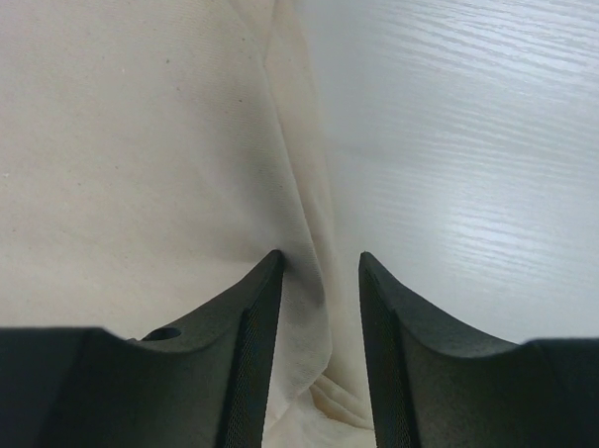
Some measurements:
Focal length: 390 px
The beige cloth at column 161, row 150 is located 88 millimeters from the end effector's fingertips.
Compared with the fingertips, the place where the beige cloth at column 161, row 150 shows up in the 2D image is higher.
